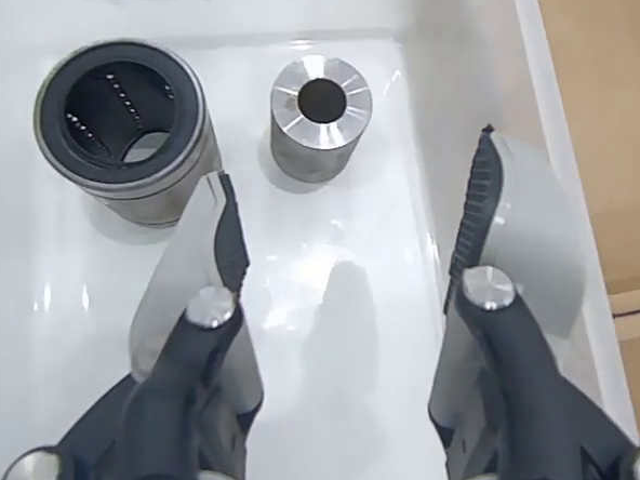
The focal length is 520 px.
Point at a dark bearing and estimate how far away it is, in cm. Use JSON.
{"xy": [122, 128], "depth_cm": 20.9}
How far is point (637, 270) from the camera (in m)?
0.250
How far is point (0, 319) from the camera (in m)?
0.201
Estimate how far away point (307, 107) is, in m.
0.196
